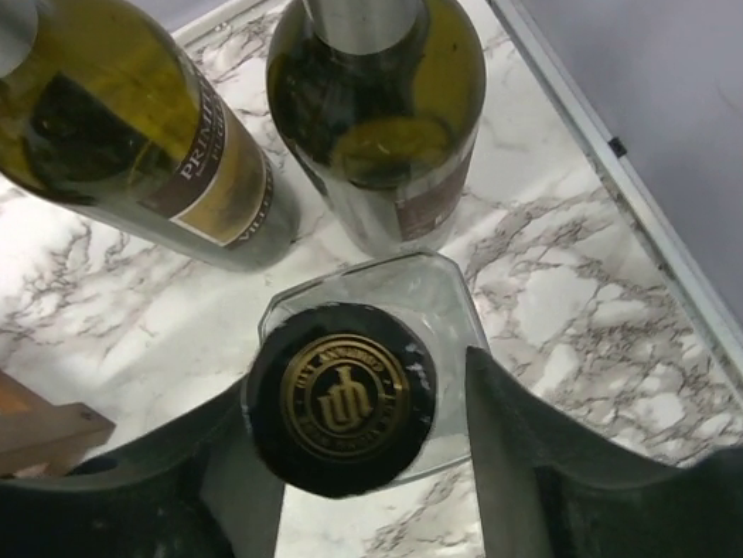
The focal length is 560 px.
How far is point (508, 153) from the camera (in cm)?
36.9
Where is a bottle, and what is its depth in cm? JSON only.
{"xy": [82, 101], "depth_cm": 16.1}
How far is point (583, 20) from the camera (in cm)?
36.6
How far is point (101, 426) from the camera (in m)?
0.343
